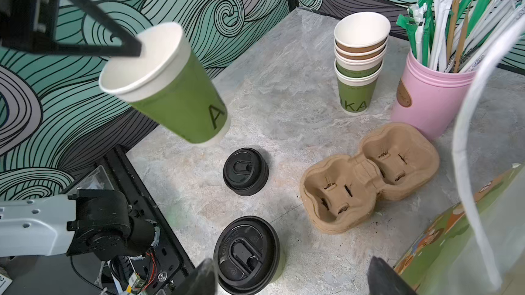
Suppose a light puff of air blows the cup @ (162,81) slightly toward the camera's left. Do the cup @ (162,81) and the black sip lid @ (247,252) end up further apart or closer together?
further apart
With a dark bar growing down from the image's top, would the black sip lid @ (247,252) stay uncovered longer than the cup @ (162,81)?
yes
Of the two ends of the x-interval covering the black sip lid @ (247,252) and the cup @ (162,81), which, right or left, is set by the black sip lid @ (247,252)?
right
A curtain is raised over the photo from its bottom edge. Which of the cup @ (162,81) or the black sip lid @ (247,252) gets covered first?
the black sip lid
